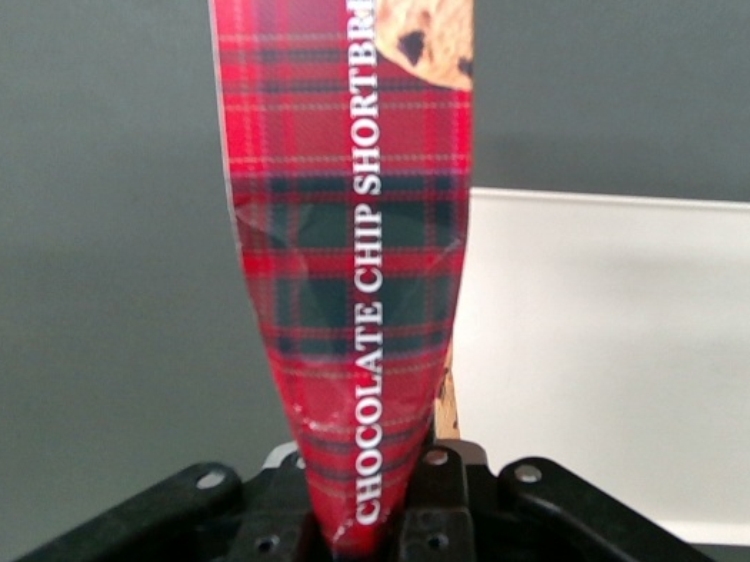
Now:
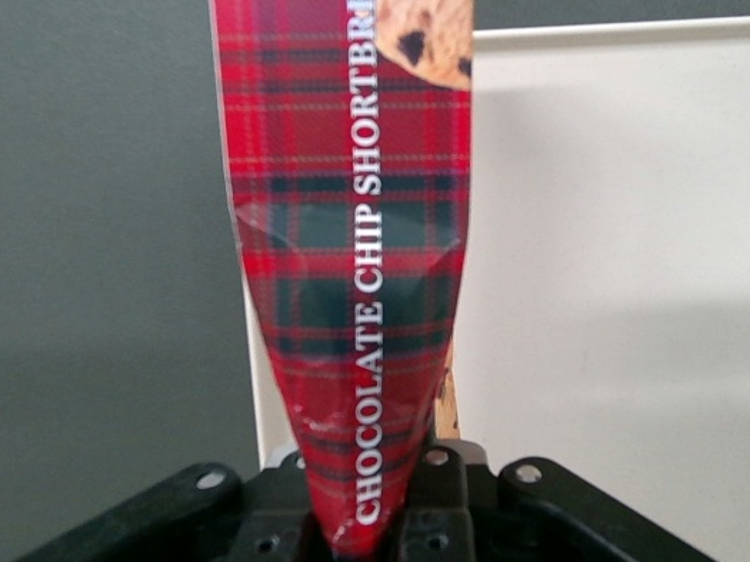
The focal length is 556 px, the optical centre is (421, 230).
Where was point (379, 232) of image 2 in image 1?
moved
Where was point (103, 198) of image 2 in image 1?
[210, 264]
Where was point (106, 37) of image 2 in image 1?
[221, 166]
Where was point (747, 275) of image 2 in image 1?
[607, 343]
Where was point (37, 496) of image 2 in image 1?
[152, 440]
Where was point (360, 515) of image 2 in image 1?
moved
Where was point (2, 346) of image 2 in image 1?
[136, 349]
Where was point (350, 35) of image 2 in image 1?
moved
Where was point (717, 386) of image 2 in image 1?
[582, 405]
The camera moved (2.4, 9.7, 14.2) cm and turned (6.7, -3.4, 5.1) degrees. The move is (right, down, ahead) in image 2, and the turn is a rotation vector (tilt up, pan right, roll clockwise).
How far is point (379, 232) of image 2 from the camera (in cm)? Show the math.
Match in image 1: it moved, so can't triangulate
Depth by eye ≈ 7.5 cm
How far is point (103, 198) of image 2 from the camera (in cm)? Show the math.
Match in image 1: (210, 264)
Lens distortion: small
Corrected for the turn = (210, 264) rotated by (-6.7, 3.4, -5.1) degrees = (251, 346)
Parallax in x = 251 − 103 = 148 px
Pixels from centre = 251 − 421 = -170 px
Depth = (focal length × move right − pixels from centre × move ahead) ÷ parallax = (556 × 2.4 − (-170) × 14.2) ÷ 148 = (1334.4 − (-2414)) ÷ 148 = 3748.4 ÷ 148 = 25.3 cm
